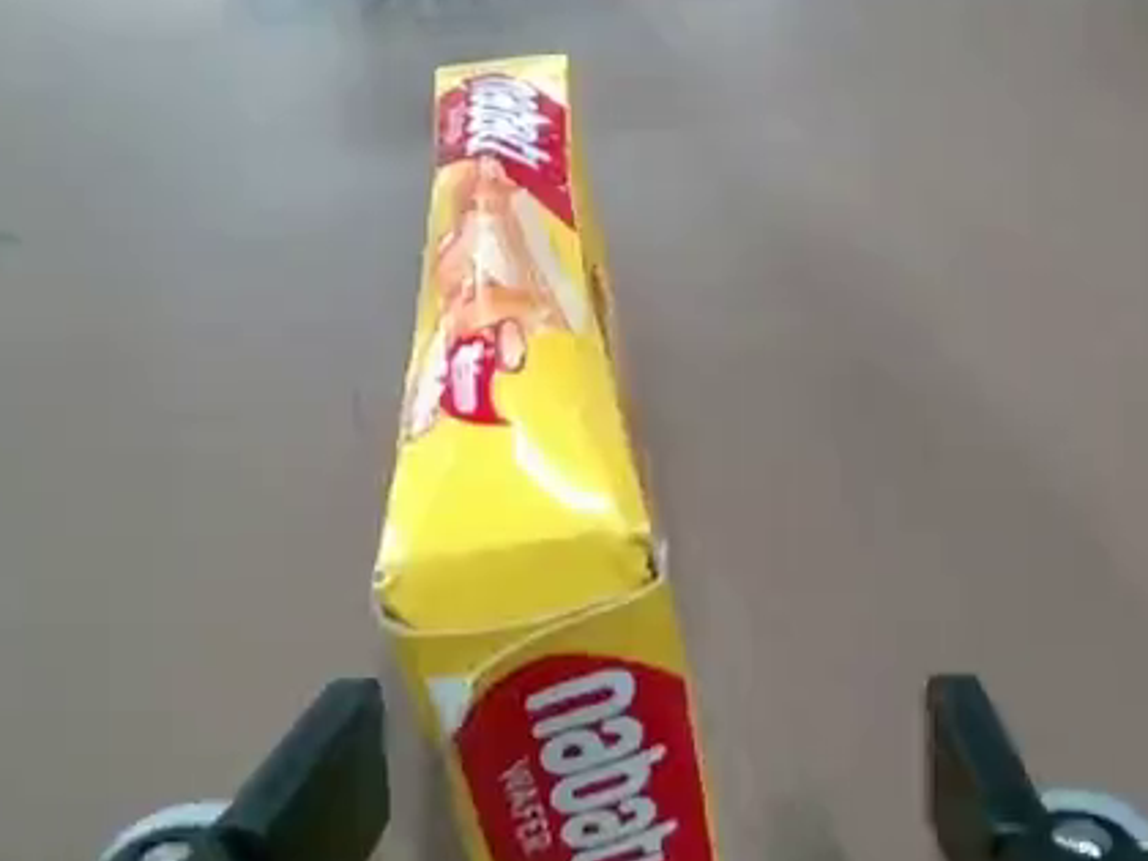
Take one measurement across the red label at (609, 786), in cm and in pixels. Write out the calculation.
Actual size ≈ 3.1 cm
Endpoints: (478, 807), (699, 772)
Apparent size = √((699 − 478)² + (807 − 772)²) = 224 px
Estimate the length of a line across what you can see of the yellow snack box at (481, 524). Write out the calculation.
Actual size ≈ 3.2 cm
Endpoints: (382, 544), (639, 493)
Apparent size = √((639 − 382)² + (544 − 493)²) = 262 px
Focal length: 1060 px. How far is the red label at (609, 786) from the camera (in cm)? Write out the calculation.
Distance = focal length × actual size / apparent size = 1060 × 3.1 / 224 = 14.7 cm
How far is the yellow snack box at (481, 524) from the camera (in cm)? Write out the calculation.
Distance = focal length × actual size / apparent size = 1060 × 3.2 / 262 = 12.9 cm
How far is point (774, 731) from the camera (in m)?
0.21
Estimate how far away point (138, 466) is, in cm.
28.5
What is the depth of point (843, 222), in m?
0.41
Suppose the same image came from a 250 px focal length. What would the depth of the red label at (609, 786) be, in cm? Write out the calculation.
Distance = focal length × actual size / apparent size = 250 × 3.1 / 224 = 3.5 cm
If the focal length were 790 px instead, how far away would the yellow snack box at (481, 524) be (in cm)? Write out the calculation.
Distance = focal length × actual size / apparent size = 790 × 3.2 / 262 = 9.6 cm
